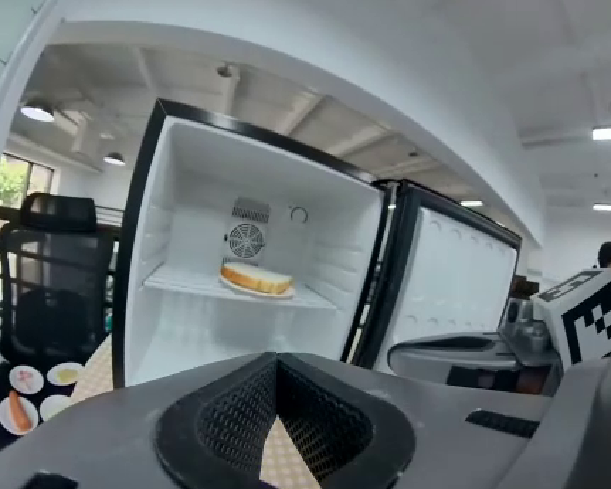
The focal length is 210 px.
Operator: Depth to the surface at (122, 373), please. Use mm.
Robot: Close to 218 mm.
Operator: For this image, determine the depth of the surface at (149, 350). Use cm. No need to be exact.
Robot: About 32 cm.
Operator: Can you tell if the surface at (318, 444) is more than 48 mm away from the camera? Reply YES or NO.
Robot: YES
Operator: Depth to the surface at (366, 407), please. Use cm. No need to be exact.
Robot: About 6 cm from the camera.
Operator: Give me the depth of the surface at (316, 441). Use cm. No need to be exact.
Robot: Maybe 7 cm.
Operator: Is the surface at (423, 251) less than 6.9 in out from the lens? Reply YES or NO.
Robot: NO
